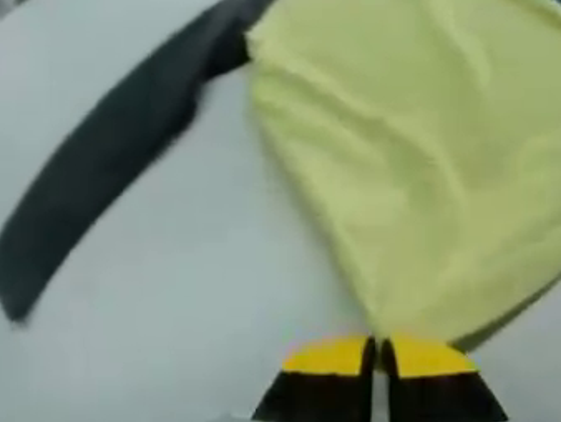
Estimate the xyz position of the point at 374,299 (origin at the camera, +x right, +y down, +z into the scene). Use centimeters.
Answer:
(4.0, 4.0, 14.9)

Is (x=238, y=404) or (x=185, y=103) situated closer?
(x=238, y=404)

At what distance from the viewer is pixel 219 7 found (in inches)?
12.30

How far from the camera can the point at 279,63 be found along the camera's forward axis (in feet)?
0.786

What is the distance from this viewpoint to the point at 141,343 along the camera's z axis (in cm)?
16.2

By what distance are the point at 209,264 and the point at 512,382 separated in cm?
15.3

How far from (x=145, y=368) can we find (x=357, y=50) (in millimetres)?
247

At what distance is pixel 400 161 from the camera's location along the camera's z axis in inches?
7.16

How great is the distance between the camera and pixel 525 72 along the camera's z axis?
202mm

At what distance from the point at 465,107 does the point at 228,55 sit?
0.608 feet

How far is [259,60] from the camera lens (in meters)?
0.246

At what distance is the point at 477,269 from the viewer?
142mm

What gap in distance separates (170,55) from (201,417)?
0.894 feet

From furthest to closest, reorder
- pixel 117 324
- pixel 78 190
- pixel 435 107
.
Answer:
pixel 78 190
pixel 435 107
pixel 117 324

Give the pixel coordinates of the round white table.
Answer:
[80, 346]

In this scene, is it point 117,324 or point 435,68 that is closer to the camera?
point 117,324

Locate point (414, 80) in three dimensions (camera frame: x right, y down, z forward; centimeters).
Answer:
(8.7, -8.9, 21.4)

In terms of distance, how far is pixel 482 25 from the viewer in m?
0.237
